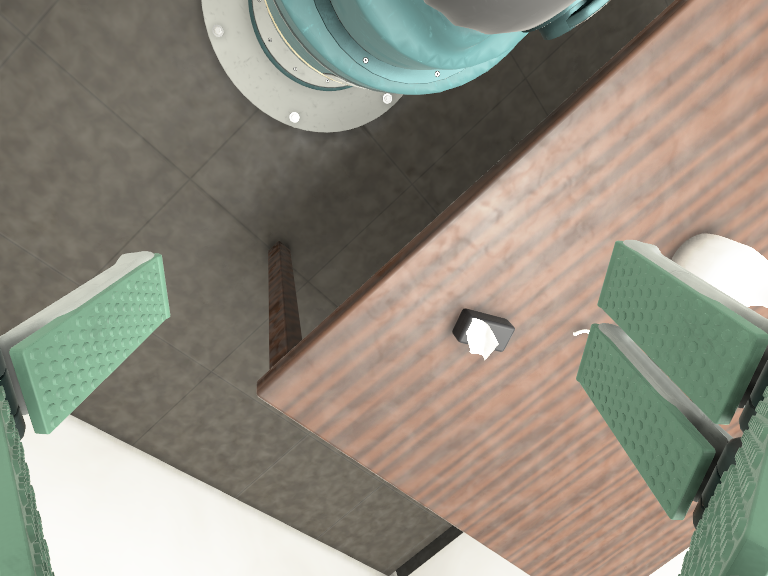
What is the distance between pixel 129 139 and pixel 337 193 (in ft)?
1.835

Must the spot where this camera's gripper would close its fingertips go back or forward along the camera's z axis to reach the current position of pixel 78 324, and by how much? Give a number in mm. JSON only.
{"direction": "back", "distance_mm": 50}

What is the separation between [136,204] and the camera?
124.9 cm

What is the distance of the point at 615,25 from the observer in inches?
52.63

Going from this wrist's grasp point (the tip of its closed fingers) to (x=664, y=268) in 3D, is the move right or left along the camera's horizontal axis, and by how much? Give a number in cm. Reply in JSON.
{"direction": "right", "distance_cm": 8.7}

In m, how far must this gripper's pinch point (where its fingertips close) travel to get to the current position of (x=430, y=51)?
0.259

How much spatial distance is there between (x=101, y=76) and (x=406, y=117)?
77.9 cm

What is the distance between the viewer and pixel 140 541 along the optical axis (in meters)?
1.354

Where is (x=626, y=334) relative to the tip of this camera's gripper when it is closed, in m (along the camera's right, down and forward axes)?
(0.091, 0.013, -0.006)

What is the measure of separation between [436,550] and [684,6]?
7.289ft

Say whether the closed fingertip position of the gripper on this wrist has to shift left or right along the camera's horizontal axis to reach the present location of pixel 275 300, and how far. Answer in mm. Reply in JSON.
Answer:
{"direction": "left", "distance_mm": 251}

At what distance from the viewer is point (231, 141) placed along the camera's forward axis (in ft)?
4.054

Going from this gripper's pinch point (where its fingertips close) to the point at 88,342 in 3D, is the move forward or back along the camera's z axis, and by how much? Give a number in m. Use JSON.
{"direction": "back", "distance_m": 0.045}

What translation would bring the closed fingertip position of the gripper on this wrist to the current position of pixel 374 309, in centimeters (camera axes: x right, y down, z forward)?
(-1.4, 2.9, 52.7)

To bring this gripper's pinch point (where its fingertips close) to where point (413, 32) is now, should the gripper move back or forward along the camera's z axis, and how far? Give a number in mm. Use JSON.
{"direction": "forward", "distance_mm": 168}

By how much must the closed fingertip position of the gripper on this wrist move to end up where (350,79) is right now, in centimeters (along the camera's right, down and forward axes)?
(-3.5, -22.6, 30.9)

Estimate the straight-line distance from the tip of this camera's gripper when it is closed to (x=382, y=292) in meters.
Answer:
0.517

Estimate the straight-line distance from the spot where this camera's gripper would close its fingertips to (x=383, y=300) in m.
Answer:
0.524

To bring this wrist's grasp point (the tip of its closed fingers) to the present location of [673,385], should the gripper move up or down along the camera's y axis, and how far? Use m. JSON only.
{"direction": "down", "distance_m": 0.026}

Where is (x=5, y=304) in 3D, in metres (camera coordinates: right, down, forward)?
(-1.064, 0.046, 1.283)
